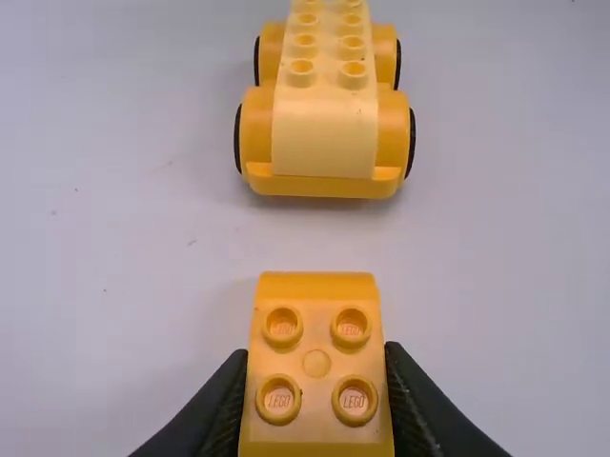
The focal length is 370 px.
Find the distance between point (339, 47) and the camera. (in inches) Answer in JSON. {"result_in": 5.0}
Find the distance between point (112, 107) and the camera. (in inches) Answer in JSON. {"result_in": 6.8}
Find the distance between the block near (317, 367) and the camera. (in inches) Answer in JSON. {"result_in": 3.3}
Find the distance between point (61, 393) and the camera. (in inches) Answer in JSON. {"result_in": 4.0}
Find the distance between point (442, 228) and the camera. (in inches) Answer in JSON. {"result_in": 5.3}
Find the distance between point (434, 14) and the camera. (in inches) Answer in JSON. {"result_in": 9.1}
